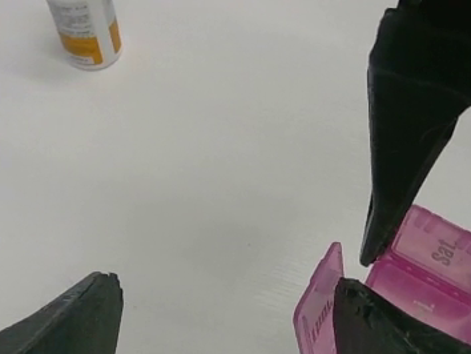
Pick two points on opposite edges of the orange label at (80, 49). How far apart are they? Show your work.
True span ≈ 2.9 cm
Edges: (66, 48), (100, 51)
Span in the image = √((100 - 66)² + (51 - 48)²) = 34 px
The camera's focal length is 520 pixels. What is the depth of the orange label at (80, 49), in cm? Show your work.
Distance = focal length × true span / span in the image = 520 × 2.9 / 34 = 44.4 cm
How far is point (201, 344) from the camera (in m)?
0.349
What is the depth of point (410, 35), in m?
0.099
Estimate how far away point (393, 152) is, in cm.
14.0
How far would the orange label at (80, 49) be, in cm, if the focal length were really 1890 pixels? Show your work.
Distance = focal length × true span / span in the image = 1890 × 2.9 / 34 = 161.2 cm
